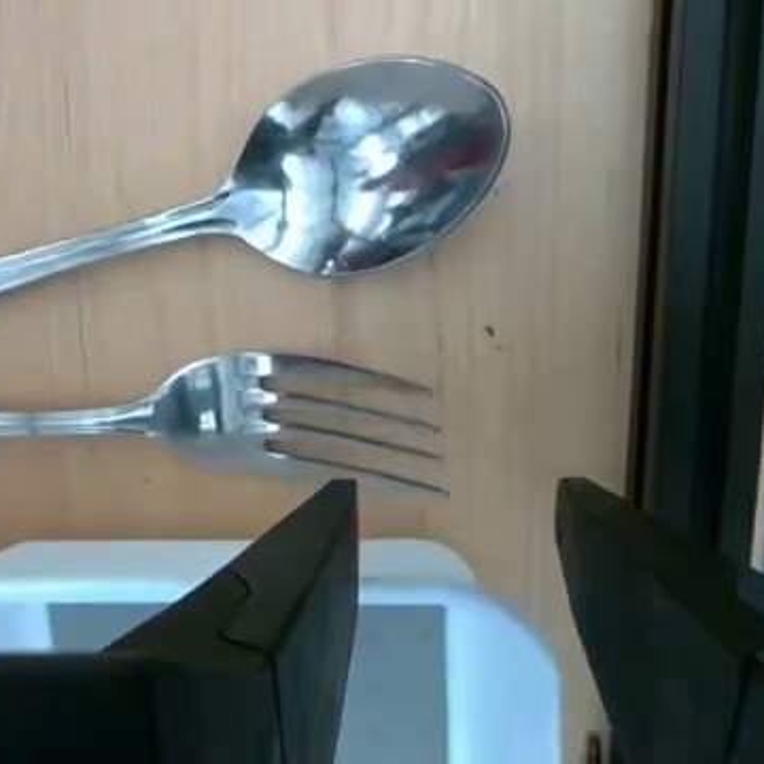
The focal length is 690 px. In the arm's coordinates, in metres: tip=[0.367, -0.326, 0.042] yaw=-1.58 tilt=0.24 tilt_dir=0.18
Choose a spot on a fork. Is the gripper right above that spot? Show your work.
Fork: pixel (128, 414)
Spot straight below the gripper: (442, 448)
Error right in the image ~ -0.069 m
Error up in the image ~ 0.006 m
Image right, in the arm's axes = (cos(yaw), sin(yaw)) = (cos(-1.58), sin(-1.58)) = (-0.009, -1.000)
Image up, in the arm's axes = (-sin(yaw), cos(yaw)) = (1.000, -0.009)
Move = error right * image right + error up * image up = -0.069 * (-0.009, -1.000) + 0.006 * (1.000, -0.009) = (0.007, 0.069) m
Goal = tip + move = (0.367, -0.326) + (0.007, 0.069) = (0.374, -0.257) m
Length of the move = sqrt(0.007**2 + 0.069**2) = 0.069 m
Lined up (within 0.02 m)? 0.069 >= 0.02, so no
